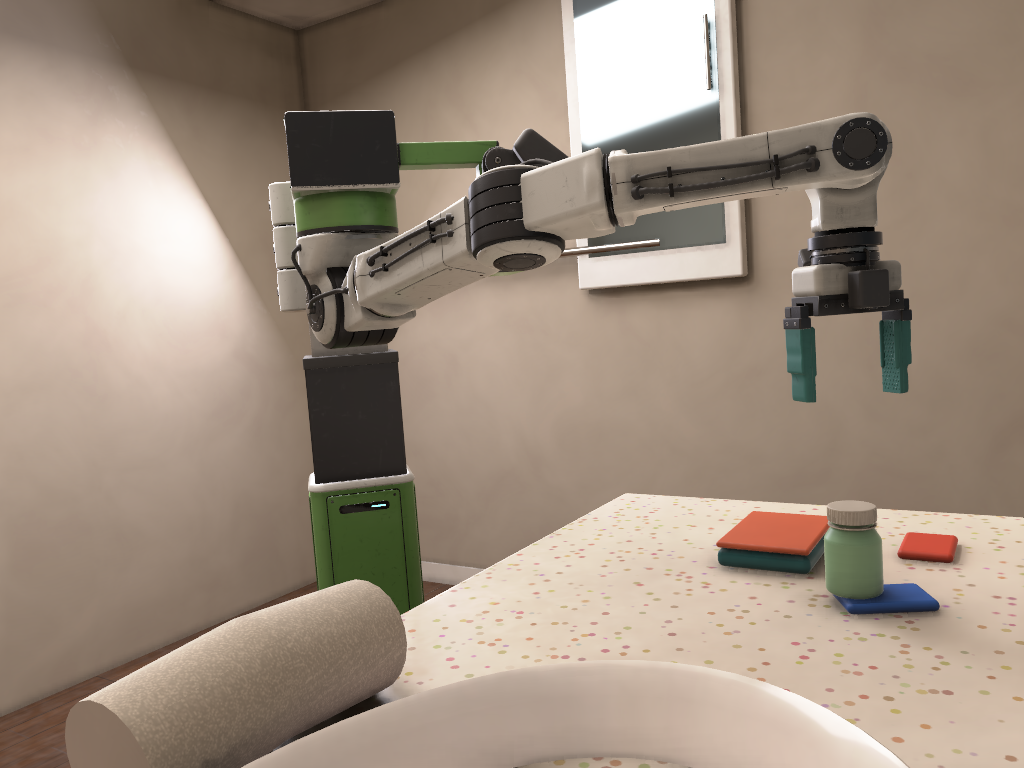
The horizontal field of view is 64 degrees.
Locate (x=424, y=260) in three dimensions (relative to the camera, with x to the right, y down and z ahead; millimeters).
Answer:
(-99, -140, 926)

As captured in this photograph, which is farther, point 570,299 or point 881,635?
point 570,299

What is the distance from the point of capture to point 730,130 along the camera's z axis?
284.0cm

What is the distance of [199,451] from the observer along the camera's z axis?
3425 mm

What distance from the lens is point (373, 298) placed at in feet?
3.31

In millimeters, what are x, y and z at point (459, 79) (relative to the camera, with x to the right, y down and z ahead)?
(-223, -1293, 3472)

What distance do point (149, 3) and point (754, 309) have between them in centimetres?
264.9

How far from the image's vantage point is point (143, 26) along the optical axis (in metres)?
3.23

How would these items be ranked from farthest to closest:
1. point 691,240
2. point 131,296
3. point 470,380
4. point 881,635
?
point 470,380
point 131,296
point 691,240
point 881,635

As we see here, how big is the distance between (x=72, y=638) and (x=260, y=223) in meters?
1.87

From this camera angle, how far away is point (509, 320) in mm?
3473

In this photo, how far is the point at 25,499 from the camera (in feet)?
9.28

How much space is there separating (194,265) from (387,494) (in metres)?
2.30

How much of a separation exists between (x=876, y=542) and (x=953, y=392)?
81.90 inches

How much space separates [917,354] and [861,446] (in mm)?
357

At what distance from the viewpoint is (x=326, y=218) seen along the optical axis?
107.5 cm

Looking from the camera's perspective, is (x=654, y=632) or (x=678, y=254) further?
(x=678, y=254)

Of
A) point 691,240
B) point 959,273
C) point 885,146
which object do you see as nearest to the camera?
point 885,146

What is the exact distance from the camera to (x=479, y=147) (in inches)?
43.63

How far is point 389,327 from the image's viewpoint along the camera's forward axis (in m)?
1.11

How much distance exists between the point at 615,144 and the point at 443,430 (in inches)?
57.83

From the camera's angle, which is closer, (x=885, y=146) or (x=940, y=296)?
(x=885, y=146)

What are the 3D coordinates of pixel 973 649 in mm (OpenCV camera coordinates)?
(411, 236, 727)
